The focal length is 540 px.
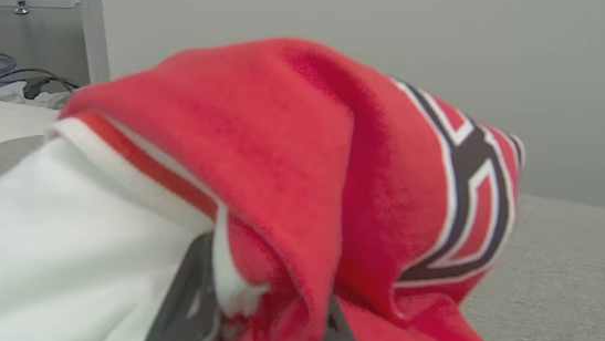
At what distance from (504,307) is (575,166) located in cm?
40.3

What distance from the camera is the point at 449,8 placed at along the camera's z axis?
0.601m

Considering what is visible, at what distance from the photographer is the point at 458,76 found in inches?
25.41

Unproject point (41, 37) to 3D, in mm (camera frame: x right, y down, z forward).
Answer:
(-700, -362, 1395)

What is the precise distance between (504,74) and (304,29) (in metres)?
0.226

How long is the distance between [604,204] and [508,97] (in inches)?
7.90

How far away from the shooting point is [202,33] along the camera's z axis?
0.652 m

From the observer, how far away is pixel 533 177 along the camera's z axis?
0.708m

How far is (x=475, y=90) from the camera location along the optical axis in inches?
25.68

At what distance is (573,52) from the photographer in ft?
2.013

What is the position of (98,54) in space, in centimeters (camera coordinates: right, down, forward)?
(-26.7, -15.3, 69.0)

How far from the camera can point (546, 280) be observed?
383 mm

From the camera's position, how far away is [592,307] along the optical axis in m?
0.368

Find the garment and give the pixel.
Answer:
(296,199)
